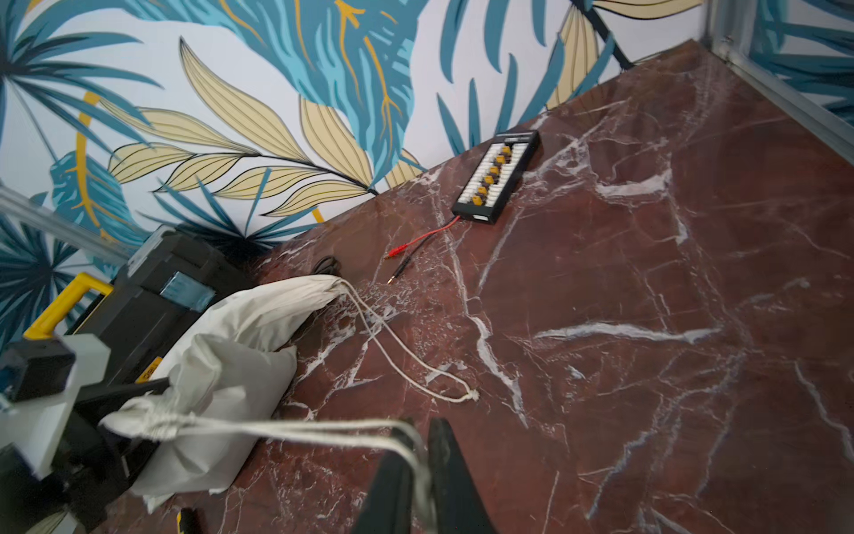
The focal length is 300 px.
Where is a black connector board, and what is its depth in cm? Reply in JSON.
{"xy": [490, 186], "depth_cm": 40.8}
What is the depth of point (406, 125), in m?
0.507
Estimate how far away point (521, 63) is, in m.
0.434
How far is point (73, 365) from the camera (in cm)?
22.3
